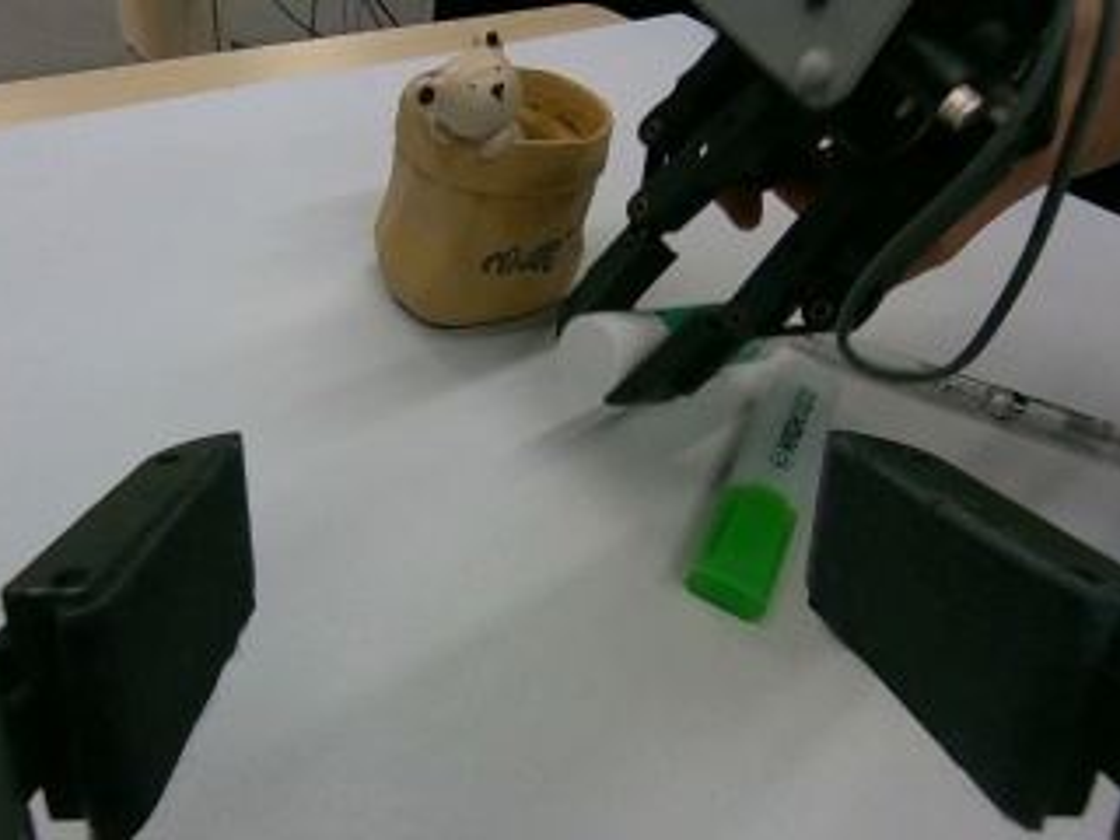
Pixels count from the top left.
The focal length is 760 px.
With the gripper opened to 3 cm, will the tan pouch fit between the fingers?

Nope.

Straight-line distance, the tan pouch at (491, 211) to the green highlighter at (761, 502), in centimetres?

13.3 cm.

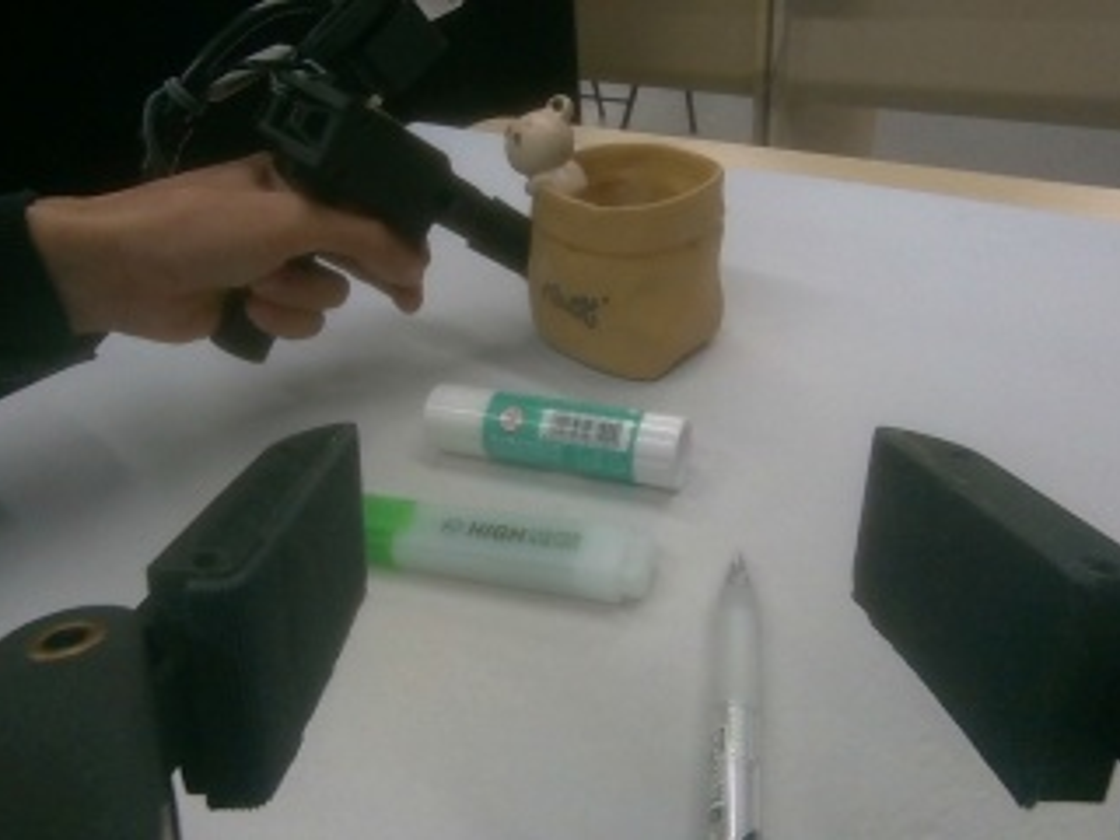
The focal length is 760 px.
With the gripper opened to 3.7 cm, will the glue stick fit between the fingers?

Yep.

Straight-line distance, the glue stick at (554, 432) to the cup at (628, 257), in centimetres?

7.4 cm.

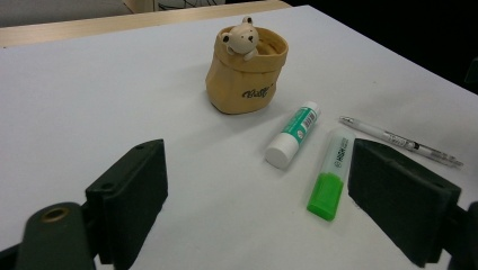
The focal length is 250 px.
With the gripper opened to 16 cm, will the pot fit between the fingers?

Yep.

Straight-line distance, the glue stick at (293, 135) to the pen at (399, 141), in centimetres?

14.8 cm.

